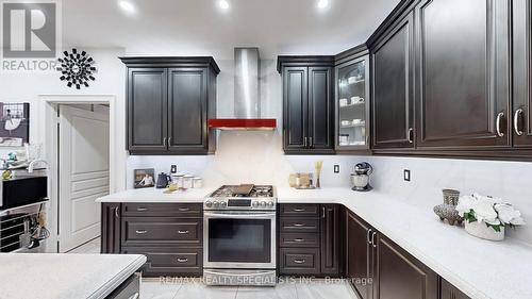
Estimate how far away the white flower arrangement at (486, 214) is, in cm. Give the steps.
Opposite edges: (457, 202), (524, 223)
Actual size ≈ 38.3 cm
Size in pixels = √((524 - 457)² + (223 - 202)²) = 70 px
Focal length ≈ 240 px
Depth = focal length · actual size / size in pixels = 240 · 38.3 / 70 = 131.3 cm
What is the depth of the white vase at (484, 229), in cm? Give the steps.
Opposite edges: (464, 226), (504, 235)
Actual size ≈ 23.2 cm
Size in pixels = √((504 - 464)² + (235 - 226)²) = 41 px
Depth = focal length · actual size / size in pixels = 240 · 23.2 / 41 = 135.8 cm
